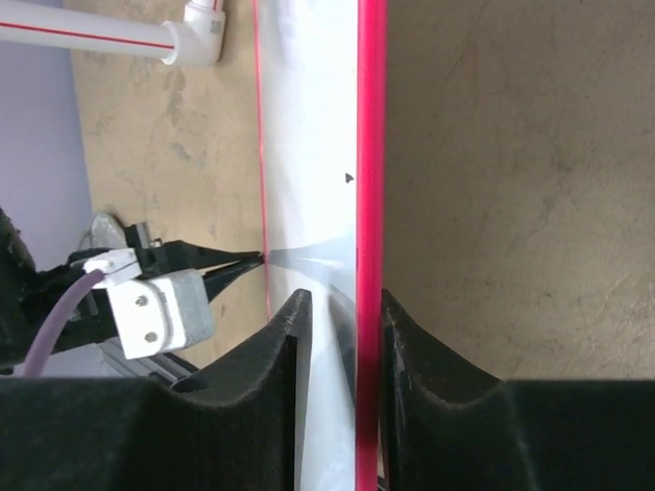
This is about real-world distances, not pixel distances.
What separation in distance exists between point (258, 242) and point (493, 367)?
0.235 meters

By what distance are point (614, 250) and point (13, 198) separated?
739 mm

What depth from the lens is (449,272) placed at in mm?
283

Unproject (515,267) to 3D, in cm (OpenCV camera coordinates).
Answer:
(10.7, 1.2, 25.2)

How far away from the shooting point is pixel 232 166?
1.405 ft

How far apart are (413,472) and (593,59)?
0.712ft

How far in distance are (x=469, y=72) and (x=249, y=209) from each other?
0.235 meters

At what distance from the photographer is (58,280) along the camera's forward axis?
0.967 feet

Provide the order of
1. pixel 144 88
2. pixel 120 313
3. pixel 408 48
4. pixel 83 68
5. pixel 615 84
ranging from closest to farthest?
1. pixel 615 84
2. pixel 120 313
3. pixel 408 48
4. pixel 144 88
5. pixel 83 68

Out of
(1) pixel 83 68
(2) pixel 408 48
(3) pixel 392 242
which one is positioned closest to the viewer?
(2) pixel 408 48

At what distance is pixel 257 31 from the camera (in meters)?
0.357

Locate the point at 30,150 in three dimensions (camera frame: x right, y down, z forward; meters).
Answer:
(-0.426, -0.136, 0.665)

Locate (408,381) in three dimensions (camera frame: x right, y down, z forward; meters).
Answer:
(0.014, 0.023, 0.075)

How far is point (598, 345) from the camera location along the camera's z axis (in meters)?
0.229

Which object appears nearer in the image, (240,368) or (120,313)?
(240,368)

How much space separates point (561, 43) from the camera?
21.6 centimetres

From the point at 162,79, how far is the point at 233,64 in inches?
5.17

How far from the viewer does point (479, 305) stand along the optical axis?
27.2 cm

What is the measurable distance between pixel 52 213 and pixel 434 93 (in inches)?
25.33

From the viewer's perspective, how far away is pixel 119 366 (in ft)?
2.419

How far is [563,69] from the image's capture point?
21.8 centimetres

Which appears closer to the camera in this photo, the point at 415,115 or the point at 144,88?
the point at 415,115
